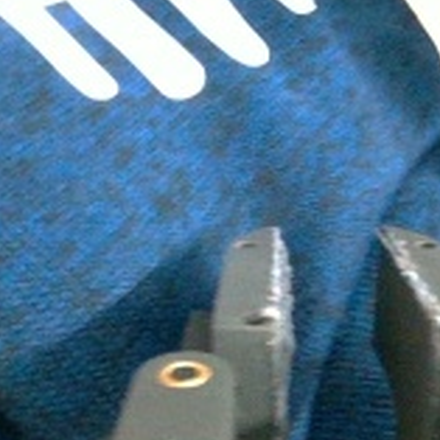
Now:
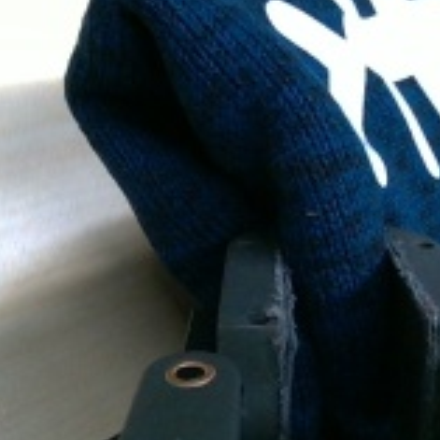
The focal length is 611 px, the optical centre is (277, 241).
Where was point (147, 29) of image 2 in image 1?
out of view
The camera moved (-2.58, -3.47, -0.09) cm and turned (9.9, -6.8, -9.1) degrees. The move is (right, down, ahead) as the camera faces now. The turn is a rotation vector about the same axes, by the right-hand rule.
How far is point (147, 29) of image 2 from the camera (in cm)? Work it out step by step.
In image 1: out of view, so can't triangulate
Depth ~ 9.7 cm
